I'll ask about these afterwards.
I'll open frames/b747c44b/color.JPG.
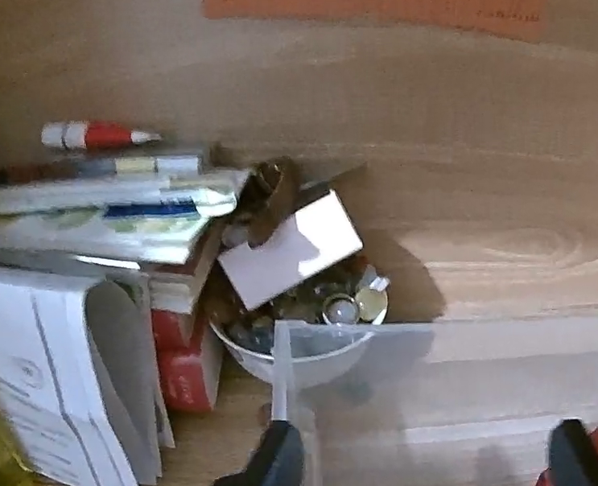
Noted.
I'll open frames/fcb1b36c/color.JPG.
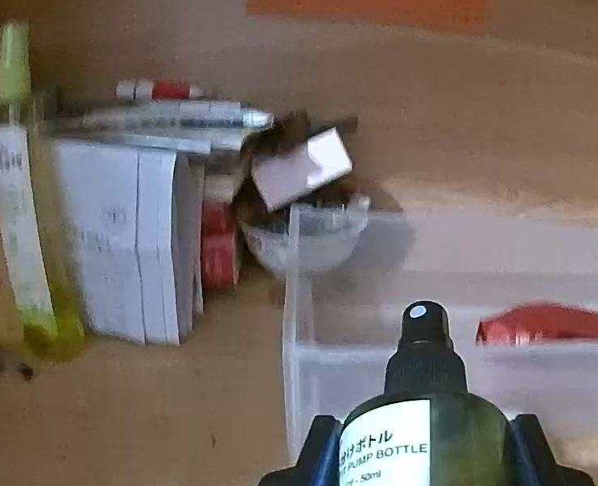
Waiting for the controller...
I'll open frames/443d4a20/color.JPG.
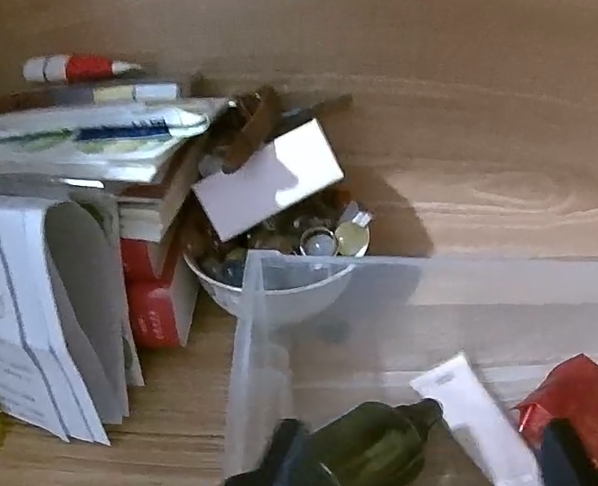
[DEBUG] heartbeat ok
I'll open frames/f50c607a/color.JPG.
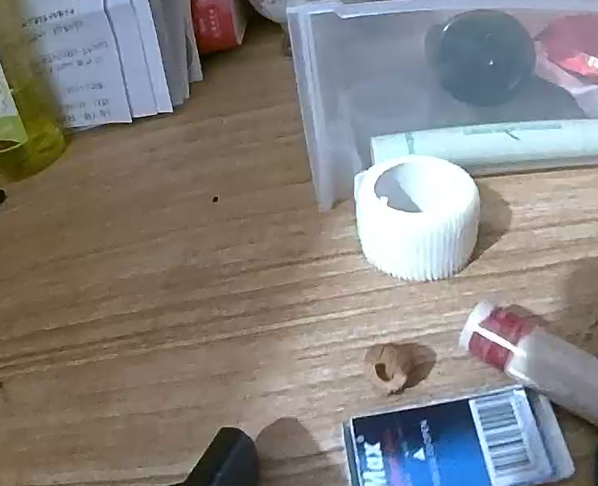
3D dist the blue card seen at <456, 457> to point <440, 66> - 0.12 meters
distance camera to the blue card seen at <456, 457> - 0.10 meters
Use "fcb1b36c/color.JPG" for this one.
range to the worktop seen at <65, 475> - 0.23 meters
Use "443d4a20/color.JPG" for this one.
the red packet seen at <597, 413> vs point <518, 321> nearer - the red packet seen at <597, 413>
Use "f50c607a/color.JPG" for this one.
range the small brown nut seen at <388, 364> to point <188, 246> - 0.10 meters
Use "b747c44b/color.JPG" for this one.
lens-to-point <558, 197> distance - 0.32 meters
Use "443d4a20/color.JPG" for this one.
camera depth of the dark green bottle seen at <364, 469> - 0.17 meters
